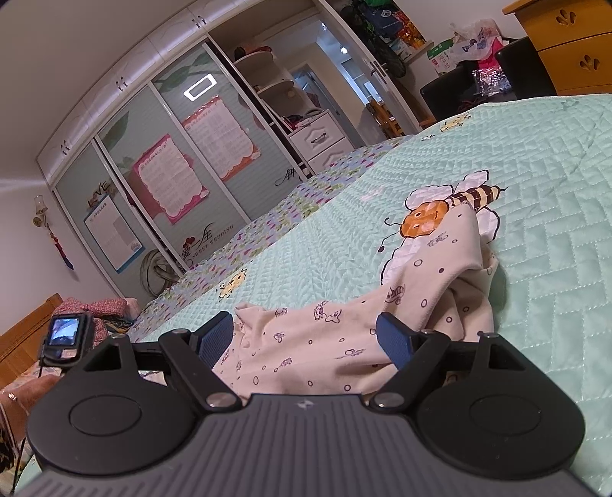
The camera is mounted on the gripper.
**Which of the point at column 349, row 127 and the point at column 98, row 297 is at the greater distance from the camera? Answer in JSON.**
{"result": "point at column 349, row 127"}

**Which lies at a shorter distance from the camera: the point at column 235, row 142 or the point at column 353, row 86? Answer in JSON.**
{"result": "point at column 235, row 142"}

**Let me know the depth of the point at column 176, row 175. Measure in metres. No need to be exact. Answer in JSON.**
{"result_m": 2.0}

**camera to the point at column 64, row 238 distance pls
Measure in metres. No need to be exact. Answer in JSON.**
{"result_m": 1.9}

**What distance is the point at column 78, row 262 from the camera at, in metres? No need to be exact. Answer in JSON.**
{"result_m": 1.9}

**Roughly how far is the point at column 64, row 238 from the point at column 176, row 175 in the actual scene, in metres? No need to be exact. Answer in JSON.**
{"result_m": 1.2}

